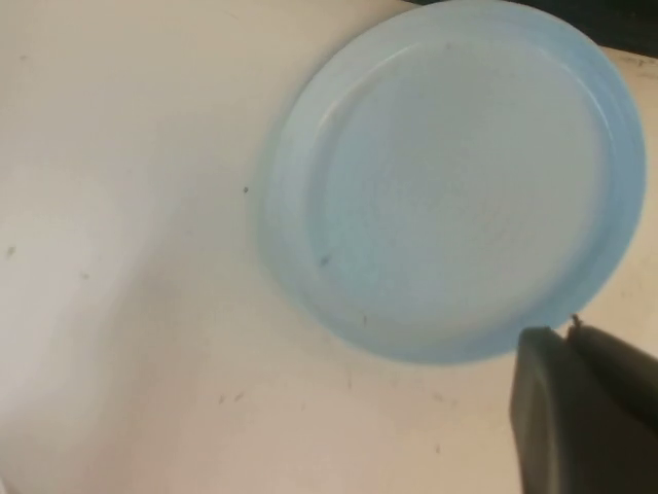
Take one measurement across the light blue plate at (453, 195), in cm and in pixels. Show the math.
True size ≈ 19.1 cm
Edge pixels: (351, 341), (563, 23)
Size in the image = √((563 - 351)² + (341 - 23)²) = 382 px
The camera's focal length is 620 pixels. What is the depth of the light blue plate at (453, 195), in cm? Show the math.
Depth = focal length · true size / size in the image = 620 · 19.1 / 382 = 31.0 cm
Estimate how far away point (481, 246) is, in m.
0.31
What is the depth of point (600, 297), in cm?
28.8
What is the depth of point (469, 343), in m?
0.31
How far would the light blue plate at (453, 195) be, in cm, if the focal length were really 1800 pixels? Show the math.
Depth = focal length · true size / size in the image = 1800 · 19.1 / 382 = 90.0 cm
